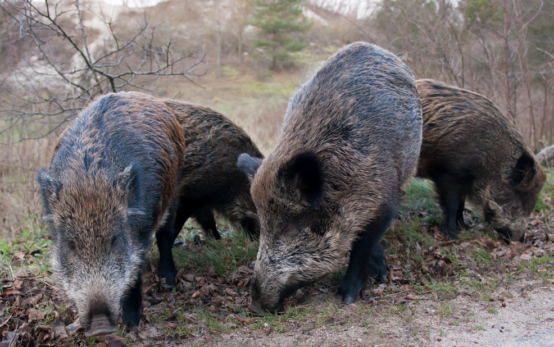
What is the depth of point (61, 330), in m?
3.37
